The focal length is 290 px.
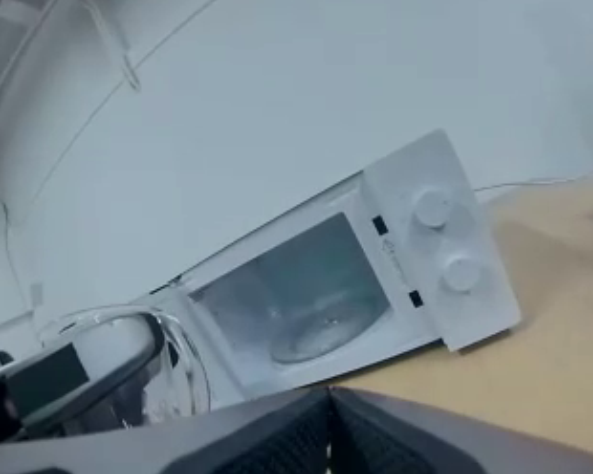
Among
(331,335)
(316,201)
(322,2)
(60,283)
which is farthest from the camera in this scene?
(60,283)

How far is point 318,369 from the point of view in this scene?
405 mm

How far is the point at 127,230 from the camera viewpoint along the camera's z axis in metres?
1.524

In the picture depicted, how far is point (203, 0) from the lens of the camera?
116.8cm

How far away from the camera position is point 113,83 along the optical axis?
138.1 cm

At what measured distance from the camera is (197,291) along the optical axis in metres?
0.467

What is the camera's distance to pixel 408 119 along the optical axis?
1025 millimetres

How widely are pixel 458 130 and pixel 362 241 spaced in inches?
36.46

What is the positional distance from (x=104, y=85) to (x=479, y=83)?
187.3 centimetres

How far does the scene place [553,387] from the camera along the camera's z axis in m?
0.187

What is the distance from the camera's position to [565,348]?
8.39 inches

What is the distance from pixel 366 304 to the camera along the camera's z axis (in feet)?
1.709

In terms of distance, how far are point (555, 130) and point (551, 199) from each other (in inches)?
23.14

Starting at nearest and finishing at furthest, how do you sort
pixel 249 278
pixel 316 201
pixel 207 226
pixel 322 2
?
1. pixel 316 201
2. pixel 249 278
3. pixel 322 2
4. pixel 207 226

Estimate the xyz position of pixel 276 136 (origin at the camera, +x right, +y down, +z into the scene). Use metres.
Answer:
(-0.088, -0.423, 1.190)

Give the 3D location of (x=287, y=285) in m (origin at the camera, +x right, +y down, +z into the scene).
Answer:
(-0.021, 0.117, 0.685)

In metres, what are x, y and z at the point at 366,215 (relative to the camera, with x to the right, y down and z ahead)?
(0.082, -0.027, 0.335)

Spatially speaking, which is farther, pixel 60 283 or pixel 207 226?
pixel 60 283

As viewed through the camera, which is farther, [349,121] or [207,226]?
[207,226]

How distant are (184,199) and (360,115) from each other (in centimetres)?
90.0

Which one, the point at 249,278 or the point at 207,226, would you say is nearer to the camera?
the point at 249,278

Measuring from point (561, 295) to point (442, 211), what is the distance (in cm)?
22.3

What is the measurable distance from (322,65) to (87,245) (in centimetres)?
170.7
